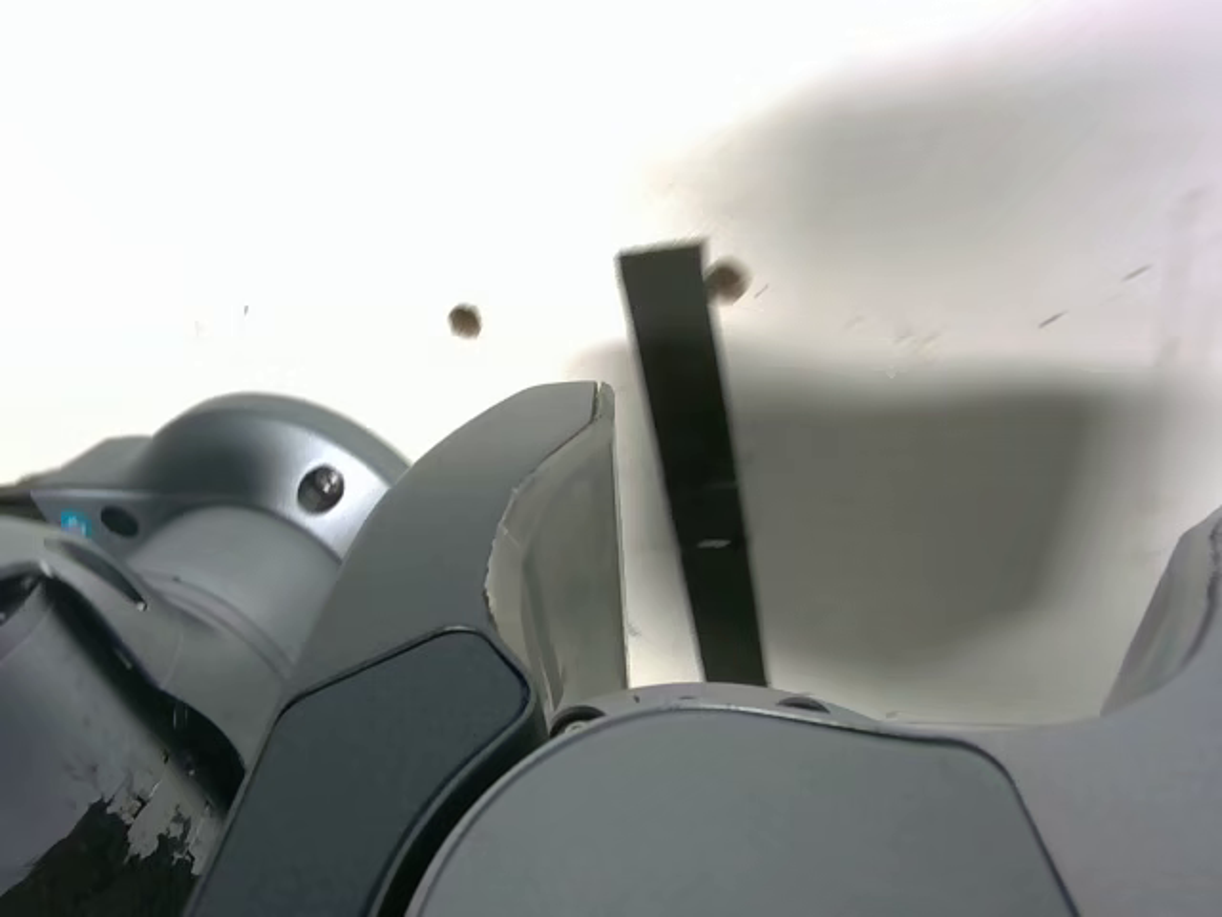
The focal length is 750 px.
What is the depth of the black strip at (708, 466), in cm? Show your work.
Real size ~ 1.9 cm
Endpoints: (663, 473), (735, 462)
Apparent size = sqrt((735 - 663)**2 + (473 - 462)**2) = 73 px
Depth = focal length * real size / apparent size = 750 * 1.9 / 73 = 19.5 cm
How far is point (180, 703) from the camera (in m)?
0.153
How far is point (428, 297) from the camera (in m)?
0.182
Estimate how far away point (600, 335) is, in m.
0.178
